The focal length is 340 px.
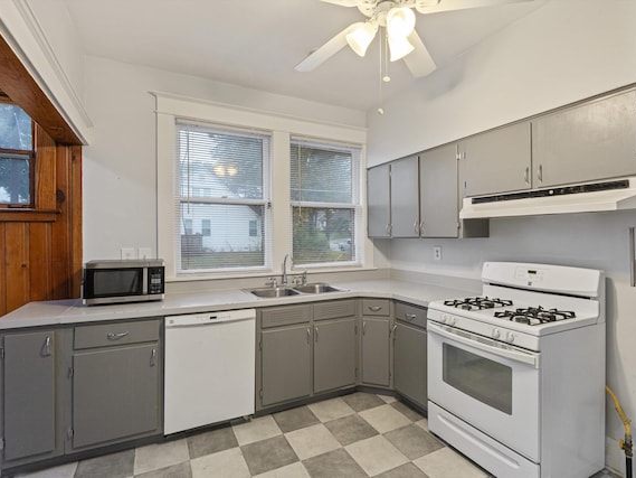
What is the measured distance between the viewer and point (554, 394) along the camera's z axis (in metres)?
1.74

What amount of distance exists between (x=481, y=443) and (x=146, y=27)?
3351 millimetres

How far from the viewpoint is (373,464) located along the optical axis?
6.85 ft

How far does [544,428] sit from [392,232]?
1.94 meters

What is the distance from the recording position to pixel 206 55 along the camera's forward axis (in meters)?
2.66

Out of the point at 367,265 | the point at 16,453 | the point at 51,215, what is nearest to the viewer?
the point at 16,453

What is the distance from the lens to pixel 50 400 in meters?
2.03

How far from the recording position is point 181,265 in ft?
9.88

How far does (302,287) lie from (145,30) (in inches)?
92.0

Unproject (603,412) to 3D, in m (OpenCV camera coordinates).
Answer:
(1.60, 0.97, 1.93)

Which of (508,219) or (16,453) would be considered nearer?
(16,453)

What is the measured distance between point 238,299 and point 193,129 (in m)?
1.57

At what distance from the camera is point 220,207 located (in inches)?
125

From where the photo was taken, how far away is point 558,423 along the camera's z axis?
1.75 m

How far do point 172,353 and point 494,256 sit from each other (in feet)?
7.95

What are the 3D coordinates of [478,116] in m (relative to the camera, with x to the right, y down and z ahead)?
(1.20, -0.91, 2.56)

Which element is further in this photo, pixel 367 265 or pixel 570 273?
pixel 367 265

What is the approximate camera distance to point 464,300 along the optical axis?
236 centimetres

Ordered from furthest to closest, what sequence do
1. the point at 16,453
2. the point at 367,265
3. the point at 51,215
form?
the point at 367,265 > the point at 51,215 > the point at 16,453

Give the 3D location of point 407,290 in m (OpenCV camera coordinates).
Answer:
(0.78, 0.45, 2.99)

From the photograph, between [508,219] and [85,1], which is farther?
[508,219]

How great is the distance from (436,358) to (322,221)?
1846 mm

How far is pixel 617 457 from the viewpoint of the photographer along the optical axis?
191 centimetres
